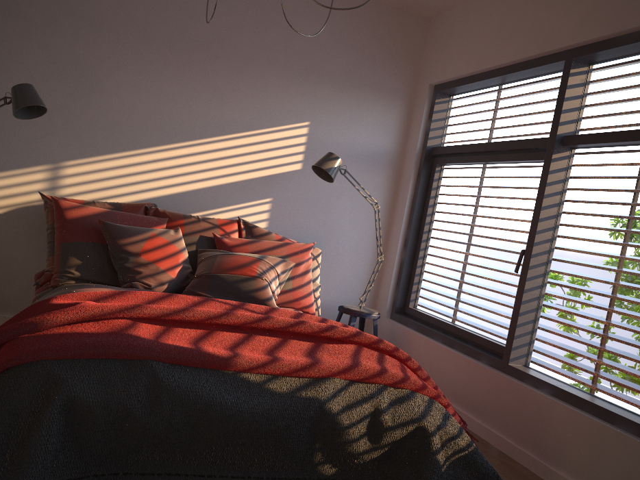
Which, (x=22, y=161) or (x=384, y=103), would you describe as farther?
(x=384, y=103)

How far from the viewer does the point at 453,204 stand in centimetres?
467

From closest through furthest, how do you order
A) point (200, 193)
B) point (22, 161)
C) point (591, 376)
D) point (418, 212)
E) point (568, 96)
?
1. point (591, 376)
2. point (568, 96)
3. point (22, 161)
4. point (200, 193)
5. point (418, 212)

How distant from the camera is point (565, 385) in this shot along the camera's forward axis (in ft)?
10.9

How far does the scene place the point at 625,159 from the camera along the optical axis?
3232mm

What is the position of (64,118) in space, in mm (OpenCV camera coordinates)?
(-1764, -841, 4222)

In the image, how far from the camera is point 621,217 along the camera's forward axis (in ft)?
10.5

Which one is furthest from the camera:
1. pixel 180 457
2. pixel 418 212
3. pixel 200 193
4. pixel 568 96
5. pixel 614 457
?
pixel 418 212

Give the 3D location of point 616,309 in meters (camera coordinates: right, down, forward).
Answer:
(1.52, 0.36, 3.12)

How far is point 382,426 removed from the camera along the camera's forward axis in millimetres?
2638

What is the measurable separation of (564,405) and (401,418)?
99 cm

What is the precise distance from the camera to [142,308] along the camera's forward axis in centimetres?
256

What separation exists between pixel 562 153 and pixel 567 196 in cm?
25

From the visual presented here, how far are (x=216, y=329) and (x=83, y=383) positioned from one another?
2.22 feet

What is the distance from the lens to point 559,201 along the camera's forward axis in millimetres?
3624

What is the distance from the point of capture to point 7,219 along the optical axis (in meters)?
4.15

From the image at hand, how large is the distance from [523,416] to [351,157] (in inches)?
98.2

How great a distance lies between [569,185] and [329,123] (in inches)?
78.9

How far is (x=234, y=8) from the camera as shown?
456 centimetres

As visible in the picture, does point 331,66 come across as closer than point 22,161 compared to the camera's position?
No

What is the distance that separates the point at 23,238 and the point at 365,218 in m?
2.60

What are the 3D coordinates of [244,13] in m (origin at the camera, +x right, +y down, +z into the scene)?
(-0.56, -1.68, 4.59)

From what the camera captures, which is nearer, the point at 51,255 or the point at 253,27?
the point at 51,255
